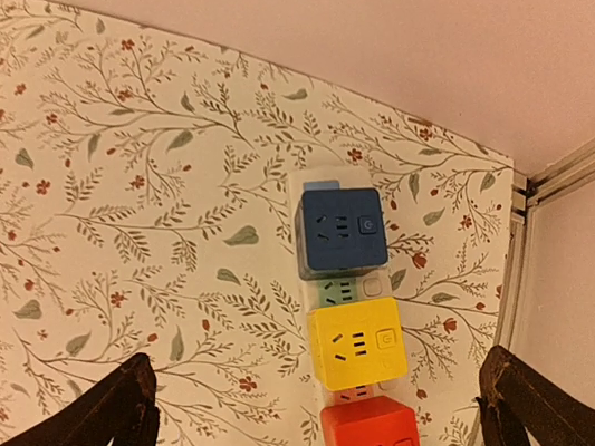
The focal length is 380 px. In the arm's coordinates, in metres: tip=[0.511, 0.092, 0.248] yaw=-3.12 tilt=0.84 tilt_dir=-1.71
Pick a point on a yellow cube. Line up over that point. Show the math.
Yellow cube: pixel (354, 338)
Going straight down, the gripper lands at: (270, 346)
Gap right in the image ≈ 0.052 m
Gap up in the image ≈ 0.007 m
Image right, in the arm's axes = (cos(yaw), sin(yaw)) = (cos(-3.12), sin(-3.12)) = (-1.000, -0.022)
Image up, in the arm's axes = (-sin(yaw), cos(yaw)) = (0.022, -1.000)
Move = gap right * image right + gap up * image up = 0.052 * (-1.000, -0.022) + 0.007 * (0.022, -1.000) = (-0.052, -0.008) m
New position = tip + move = (0.511, 0.092) + (-0.052, -0.008) = (0.459, 0.084) m
Length of the move = sqrt((-0.052)^2 + (-0.008)^2) = 0.053 m
Lined up before the move (within 0.02 m)? 0.053 >= 0.02, so no
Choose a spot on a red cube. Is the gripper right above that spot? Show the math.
Red cube: pixel (374, 423)
Going straight down, the gripper lands at: (270, 346)
Gap right in the image ≈ 0.065 m
Gap up in the image ≈ -0.054 m
Image right, in the arm's axes = (cos(yaw), sin(yaw)) = (cos(-3.12), sin(-3.12)) = (-1.000, -0.022)
Image up, in the arm's axes = (-sin(yaw), cos(yaw)) = (0.022, -1.000)
Move = gap right * image right + gap up * image up = 0.065 * (-1.000, -0.022) + (-0.054) * (0.022, -1.000) = (-0.066, 0.053) m
New position = tip + move = (0.511, 0.092) + (-0.066, 0.053) = (0.445, 0.145) m
Length of the move = sqrt((-0.066)^2 + 0.053^2) = 0.085 m
Lined up (within 0.02 m)? 0.085 >= 0.02, so no
